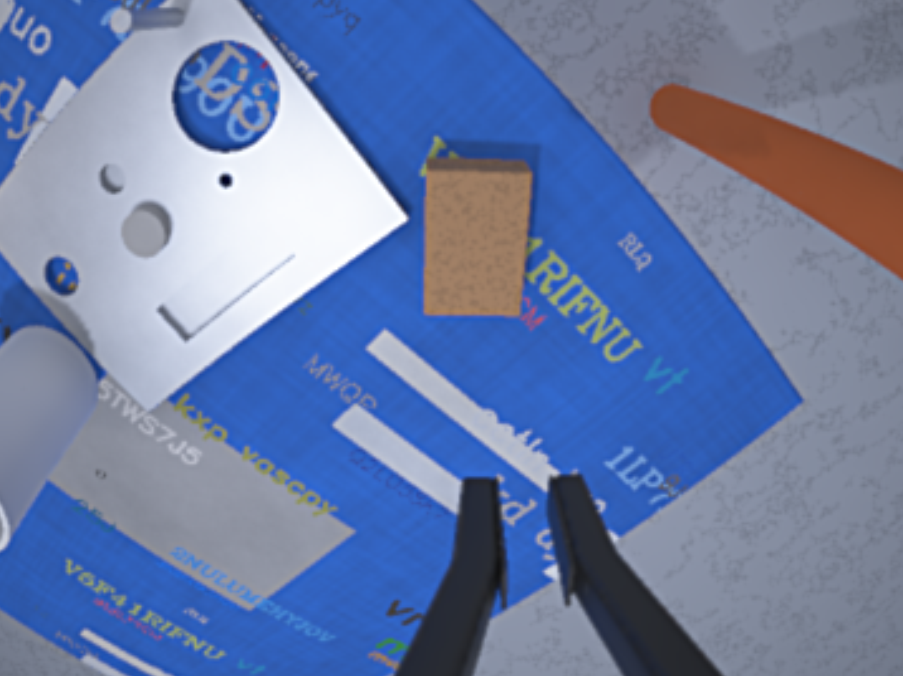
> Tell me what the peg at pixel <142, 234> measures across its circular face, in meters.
0.02 m
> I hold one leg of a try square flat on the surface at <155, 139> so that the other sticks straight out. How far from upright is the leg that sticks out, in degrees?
0 degrees
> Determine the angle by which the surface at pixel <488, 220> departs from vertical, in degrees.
90 degrees
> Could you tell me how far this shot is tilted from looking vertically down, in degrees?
29 degrees
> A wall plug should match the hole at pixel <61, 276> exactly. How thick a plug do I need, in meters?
0.02 m
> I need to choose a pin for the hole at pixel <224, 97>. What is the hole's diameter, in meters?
0.05 m
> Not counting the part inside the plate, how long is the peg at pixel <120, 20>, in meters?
0.05 m
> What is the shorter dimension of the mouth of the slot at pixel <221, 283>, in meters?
0.02 m
